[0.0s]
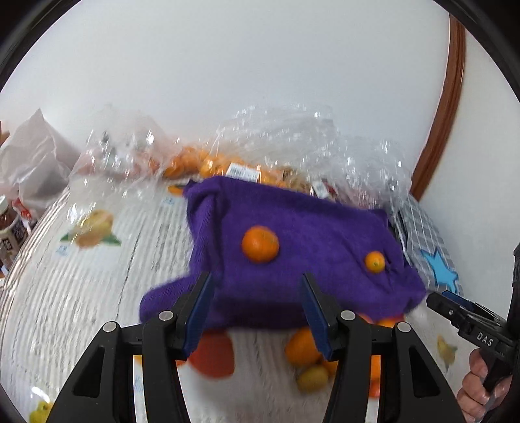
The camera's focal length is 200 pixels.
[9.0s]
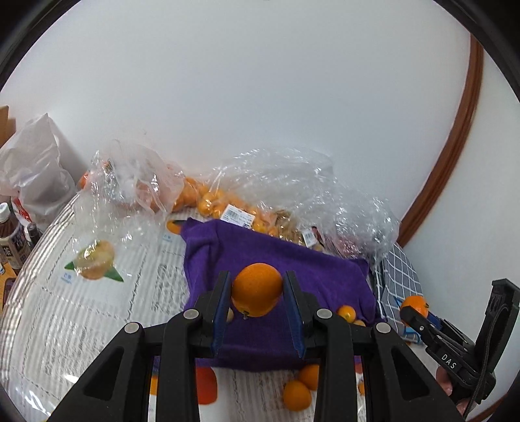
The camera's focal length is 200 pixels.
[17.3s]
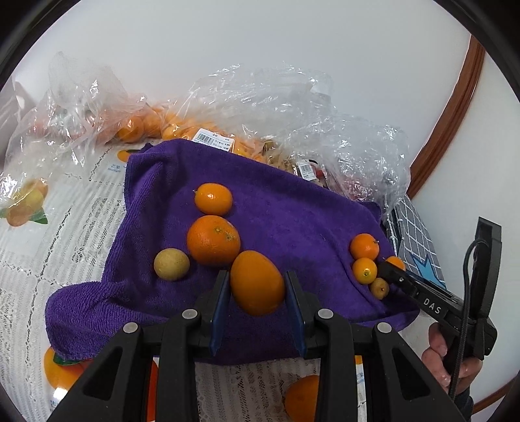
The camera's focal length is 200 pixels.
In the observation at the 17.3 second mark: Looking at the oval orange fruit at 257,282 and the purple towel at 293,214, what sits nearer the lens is the oval orange fruit.
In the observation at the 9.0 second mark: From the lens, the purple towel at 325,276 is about 37.8 cm away.
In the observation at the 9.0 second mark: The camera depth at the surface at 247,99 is 35.4 cm.
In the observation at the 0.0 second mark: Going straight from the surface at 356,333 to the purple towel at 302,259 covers 18.9 cm.
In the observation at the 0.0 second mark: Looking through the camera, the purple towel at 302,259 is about 25.1 cm away.
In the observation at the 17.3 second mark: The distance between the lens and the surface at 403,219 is 36.0 cm.
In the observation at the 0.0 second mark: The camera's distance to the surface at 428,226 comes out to 41.1 cm.
